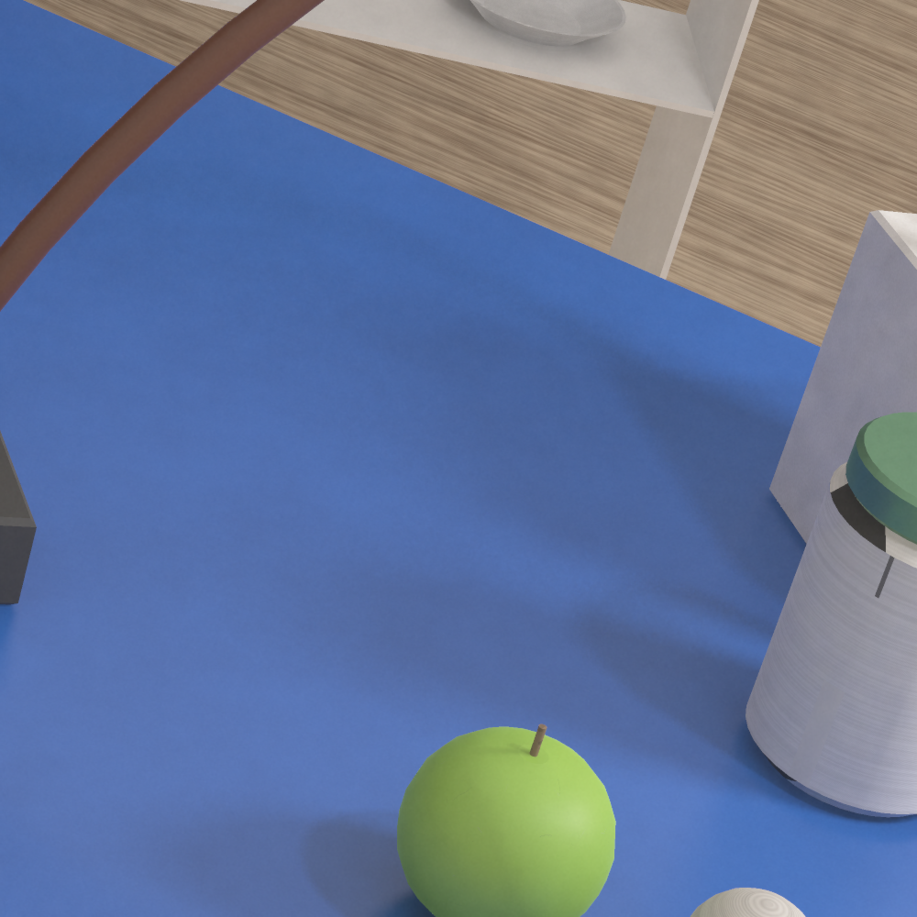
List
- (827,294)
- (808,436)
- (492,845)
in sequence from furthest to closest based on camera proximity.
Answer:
(827,294), (808,436), (492,845)

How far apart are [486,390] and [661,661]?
0.177 m

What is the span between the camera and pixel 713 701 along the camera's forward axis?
46.90 inches

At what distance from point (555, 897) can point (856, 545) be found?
0.173 meters

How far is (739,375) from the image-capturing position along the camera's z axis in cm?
140.8

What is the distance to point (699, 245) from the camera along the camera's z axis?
3.317 meters

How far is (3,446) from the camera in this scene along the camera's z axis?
1.145m

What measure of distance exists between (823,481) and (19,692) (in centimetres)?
34.5

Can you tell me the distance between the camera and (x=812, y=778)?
114.7cm

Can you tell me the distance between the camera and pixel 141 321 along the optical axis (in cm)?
131.4

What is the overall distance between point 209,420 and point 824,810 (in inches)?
10.72

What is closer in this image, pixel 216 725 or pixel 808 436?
pixel 216 725

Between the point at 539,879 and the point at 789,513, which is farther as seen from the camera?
the point at 789,513

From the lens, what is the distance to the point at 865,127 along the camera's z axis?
144.87 inches

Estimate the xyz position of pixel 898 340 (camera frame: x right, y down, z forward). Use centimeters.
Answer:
(15.7, -4.2, 124.6)

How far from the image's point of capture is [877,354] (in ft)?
4.131

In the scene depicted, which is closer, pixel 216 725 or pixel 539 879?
pixel 539 879

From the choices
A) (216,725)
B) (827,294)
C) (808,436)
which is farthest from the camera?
(827,294)

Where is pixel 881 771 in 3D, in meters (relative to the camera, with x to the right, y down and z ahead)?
(0.138, 0.102, 1.139)

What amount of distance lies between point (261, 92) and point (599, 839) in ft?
7.836

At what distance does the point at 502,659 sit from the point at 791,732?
102mm

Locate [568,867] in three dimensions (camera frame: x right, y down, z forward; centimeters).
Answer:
(3.2, 11.9, 101.2)

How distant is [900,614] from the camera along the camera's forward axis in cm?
111.2
